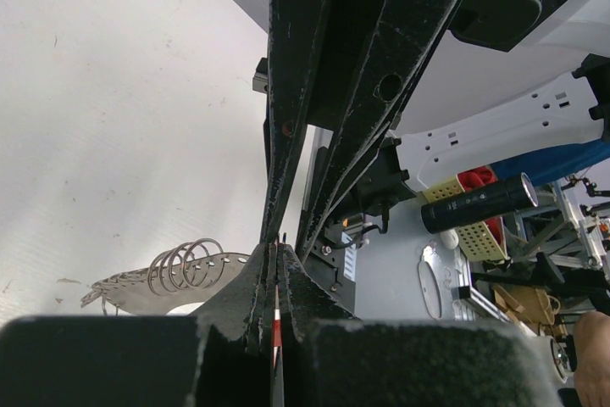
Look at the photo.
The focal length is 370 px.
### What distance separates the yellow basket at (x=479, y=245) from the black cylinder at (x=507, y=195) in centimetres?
around 24.5cm

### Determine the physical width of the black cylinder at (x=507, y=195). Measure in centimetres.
around 6.3cm

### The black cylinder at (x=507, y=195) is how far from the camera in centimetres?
around 69.9cm

